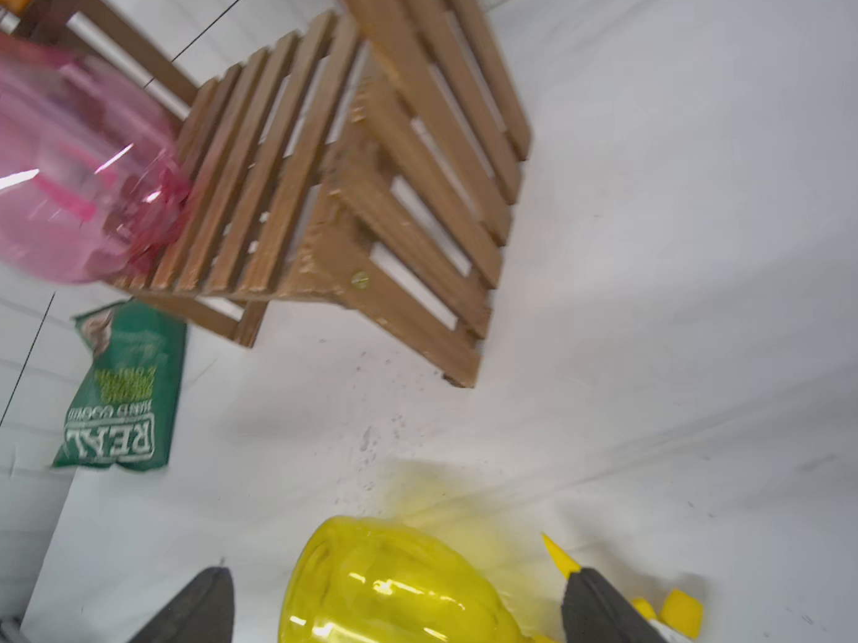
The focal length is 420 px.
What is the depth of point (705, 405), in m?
0.220
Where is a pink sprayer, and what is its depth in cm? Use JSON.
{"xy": [38, 140], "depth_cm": 24.7}
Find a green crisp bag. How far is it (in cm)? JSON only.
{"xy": [120, 416], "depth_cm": 53.5}
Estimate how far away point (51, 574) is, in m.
0.583
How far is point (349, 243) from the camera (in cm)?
19.7
